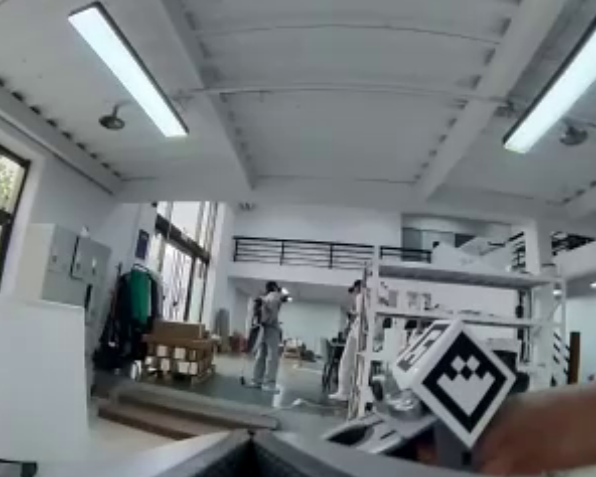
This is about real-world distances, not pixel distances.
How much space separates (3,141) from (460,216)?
4779 millimetres

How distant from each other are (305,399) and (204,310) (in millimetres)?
2120

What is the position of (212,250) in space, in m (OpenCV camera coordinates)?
(-1.367, 0.177, 4.738)

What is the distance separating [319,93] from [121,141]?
207.8 cm

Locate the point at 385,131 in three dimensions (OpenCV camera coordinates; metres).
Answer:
(0.772, -0.934, 2.656)

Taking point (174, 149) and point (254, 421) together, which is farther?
point (174, 149)

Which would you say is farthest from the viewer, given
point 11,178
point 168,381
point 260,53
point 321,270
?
point 321,270

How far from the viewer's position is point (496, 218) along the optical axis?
3249 millimetres

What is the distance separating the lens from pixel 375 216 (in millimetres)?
5167

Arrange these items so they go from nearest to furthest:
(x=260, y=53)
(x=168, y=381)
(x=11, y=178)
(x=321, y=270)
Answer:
(x=260, y=53) < (x=11, y=178) < (x=168, y=381) < (x=321, y=270)

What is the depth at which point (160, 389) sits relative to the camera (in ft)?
9.331

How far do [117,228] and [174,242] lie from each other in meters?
0.921

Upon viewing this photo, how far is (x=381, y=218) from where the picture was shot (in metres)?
5.164

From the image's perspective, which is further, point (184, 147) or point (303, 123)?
point (184, 147)

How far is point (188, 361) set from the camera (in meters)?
3.430

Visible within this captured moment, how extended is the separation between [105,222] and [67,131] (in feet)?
4.325

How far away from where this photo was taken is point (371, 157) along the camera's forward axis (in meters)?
3.074

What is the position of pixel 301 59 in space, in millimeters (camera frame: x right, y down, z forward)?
(51, -1202, 1949)

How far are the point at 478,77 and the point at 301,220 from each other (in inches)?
138.79

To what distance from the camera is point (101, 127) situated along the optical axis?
8.466 ft

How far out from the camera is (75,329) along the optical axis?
28.8 cm

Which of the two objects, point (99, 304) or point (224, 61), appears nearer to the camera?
point (224, 61)

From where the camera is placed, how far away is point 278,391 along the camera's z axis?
370.1 centimetres
